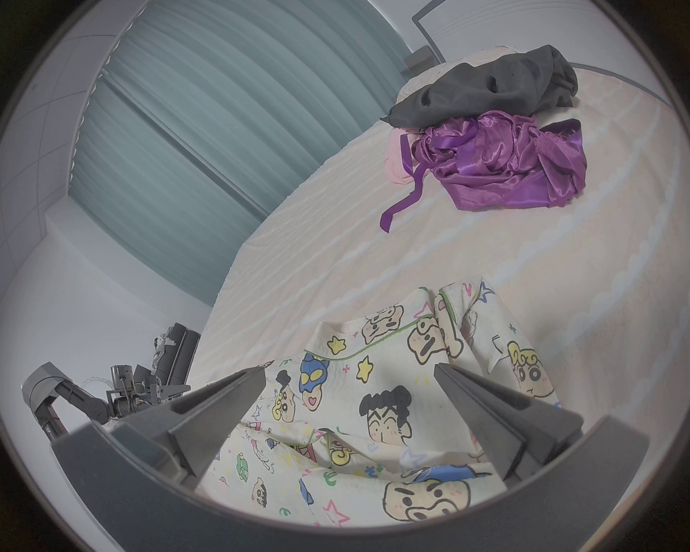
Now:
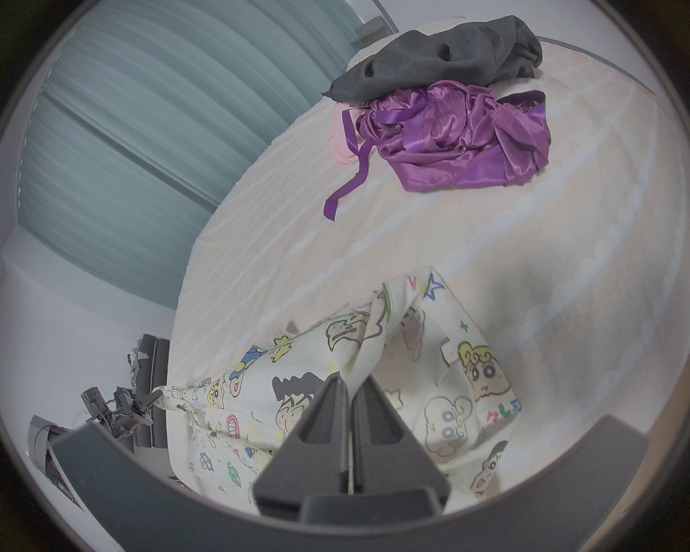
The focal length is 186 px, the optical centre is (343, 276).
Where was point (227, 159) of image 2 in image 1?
[280, 174]
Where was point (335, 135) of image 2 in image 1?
[392, 157]
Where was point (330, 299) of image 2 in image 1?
[381, 301]
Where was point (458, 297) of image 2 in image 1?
[506, 304]
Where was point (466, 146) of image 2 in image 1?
[513, 170]
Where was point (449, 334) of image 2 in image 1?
[499, 332]
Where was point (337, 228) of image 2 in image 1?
[391, 239]
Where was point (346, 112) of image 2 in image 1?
[404, 137]
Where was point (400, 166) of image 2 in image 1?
[453, 187]
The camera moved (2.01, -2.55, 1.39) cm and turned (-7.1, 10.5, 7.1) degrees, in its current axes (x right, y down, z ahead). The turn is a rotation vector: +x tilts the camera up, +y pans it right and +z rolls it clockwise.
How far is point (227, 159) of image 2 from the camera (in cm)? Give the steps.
Same point in image 1: (280, 174)
Lens distortion: too large to triangulate
Depth ≈ 105.0 cm
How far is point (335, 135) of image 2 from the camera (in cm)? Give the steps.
Same point in image 1: (392, 157)
Lens distortion: too large to triangulate
Depth ≈ 29.4 cm
